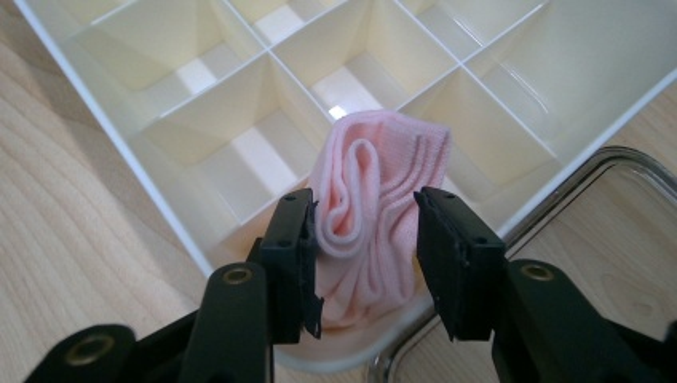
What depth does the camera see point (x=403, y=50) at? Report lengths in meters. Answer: 0.180 m
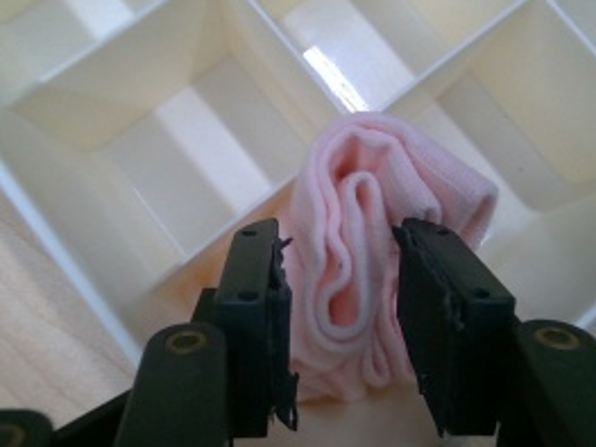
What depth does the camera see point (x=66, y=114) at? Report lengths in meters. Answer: 0.138 m
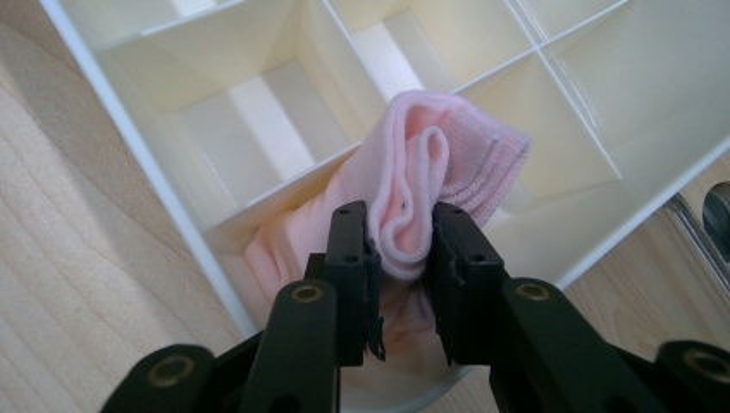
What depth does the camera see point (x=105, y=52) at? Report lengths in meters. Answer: 0.101 m
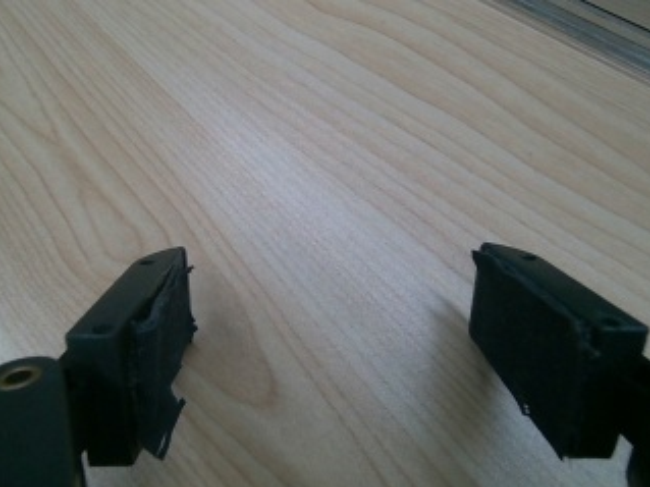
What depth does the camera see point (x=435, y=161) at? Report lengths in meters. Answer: 0.134 m
